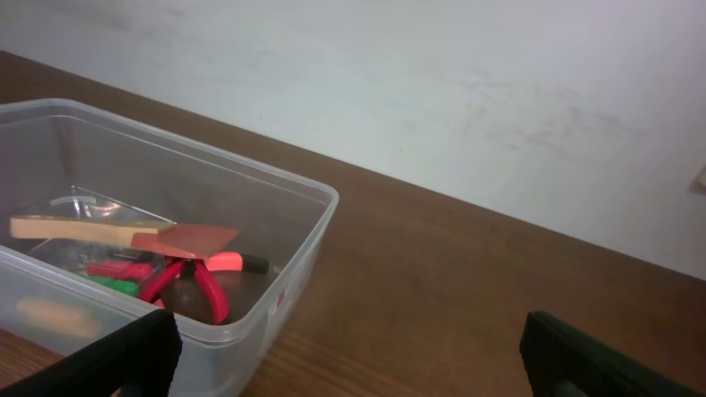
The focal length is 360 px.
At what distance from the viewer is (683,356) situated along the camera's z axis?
0.390 m

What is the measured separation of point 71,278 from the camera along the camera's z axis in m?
0.192

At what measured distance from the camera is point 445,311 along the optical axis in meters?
0.367

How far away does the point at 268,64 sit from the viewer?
625 millimetres

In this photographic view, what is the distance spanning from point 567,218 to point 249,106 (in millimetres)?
591

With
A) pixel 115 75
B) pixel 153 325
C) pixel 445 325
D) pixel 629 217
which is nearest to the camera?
pixel 153 325

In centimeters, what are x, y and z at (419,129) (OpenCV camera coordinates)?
(11.7, -11.3, 60.1)

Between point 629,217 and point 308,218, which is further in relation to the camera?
point 629,217

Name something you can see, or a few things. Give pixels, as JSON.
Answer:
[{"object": "container wall", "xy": [309, 237]}]

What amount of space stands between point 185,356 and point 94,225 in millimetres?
183

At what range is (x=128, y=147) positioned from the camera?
368mm

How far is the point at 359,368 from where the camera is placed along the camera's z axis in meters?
0.286

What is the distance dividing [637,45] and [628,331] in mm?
367

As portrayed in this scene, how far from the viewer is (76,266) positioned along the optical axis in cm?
28.2

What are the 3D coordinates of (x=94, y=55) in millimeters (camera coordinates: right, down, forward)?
(-510, -282, 707)

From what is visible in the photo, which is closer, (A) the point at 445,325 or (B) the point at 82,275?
(B) the point at 82,275

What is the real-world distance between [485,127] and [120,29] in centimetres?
69.0

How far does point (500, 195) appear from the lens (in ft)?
1.996
